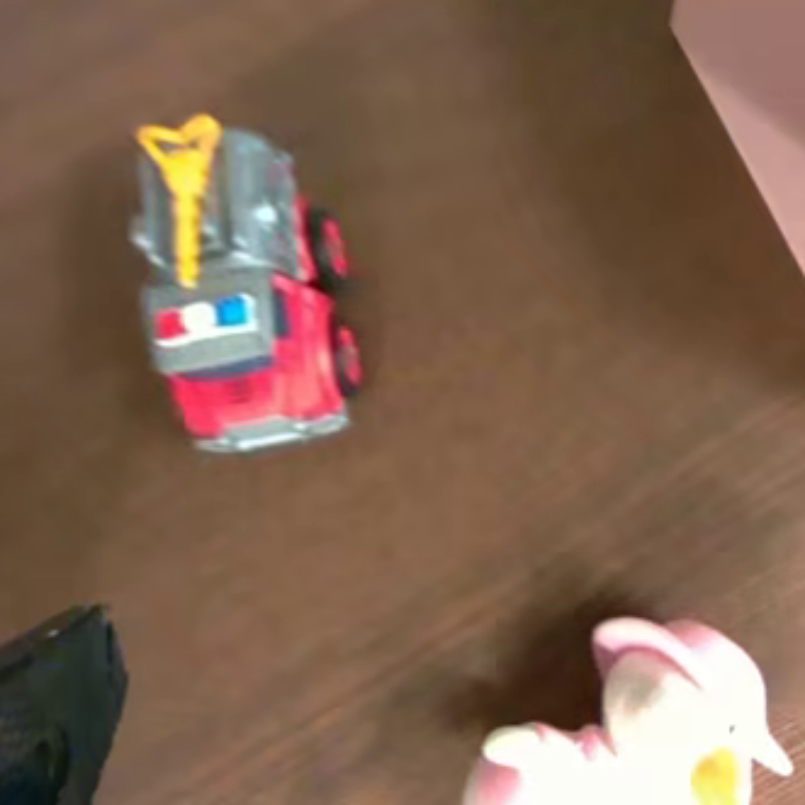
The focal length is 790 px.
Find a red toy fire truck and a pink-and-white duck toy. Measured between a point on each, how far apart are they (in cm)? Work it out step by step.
Red toy fire truck: pixel (256, 353), depth ≈ 24.6 cm
Pink-and-white duck toy: pixel (682, 735), depth ≈ 22.8 cm
Difference in the image plane ≈ 17.0 cm
Depth difference = 24.6 - 22.8 = 1.8 cm
Distance = √(difference in the image plane² + depth difference²) = √(17.0² + 1.8²) = 17.1 cm
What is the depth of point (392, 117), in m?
0.332
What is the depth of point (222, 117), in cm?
34.0
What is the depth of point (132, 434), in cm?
31.4
